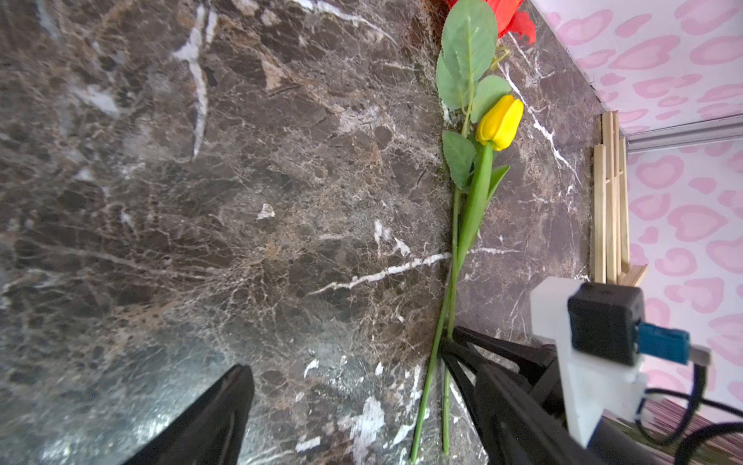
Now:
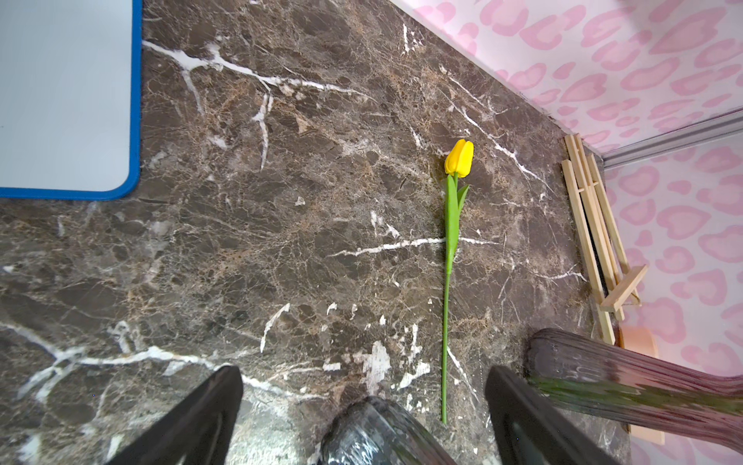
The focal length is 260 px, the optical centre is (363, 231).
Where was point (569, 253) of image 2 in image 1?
[581, 254]
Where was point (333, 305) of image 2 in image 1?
[314, 362]
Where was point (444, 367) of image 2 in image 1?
[445, 408]
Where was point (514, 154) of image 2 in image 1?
[552, 134]
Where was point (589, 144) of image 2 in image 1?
[620, 123]
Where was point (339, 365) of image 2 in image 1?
[319, 440]
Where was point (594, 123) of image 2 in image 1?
[635, 98]
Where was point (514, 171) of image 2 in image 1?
[548, 158]
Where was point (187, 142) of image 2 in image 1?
[20, 96]
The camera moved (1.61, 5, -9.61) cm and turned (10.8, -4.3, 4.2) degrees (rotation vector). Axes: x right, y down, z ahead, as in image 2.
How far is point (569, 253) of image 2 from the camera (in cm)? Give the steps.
In image 1: (581, 254)
Lens distortion: small
With the camera's turn undone = (581, 254) rotated by (-10.8, 4.3, -4.2) degrees = (627, 290)
Disparity in x = 627 - 569 = 58 px
Pixels from centre = 627 - 363 = 264 px
Depth = (focal length * move right - pixels from centre * move ahead) / disparity = (260 * 1.61 - 264 * (-9.61)) / 58 = (418.6 - (-2537.04)) / 58 = 2955.64 / 58 = 51.0 cm
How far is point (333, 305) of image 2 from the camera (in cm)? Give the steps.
In image 1: (314, 362)
Lens distortion: small, but non-square pixels can throw off triangulation
Estimated depth: about 25.6 cm
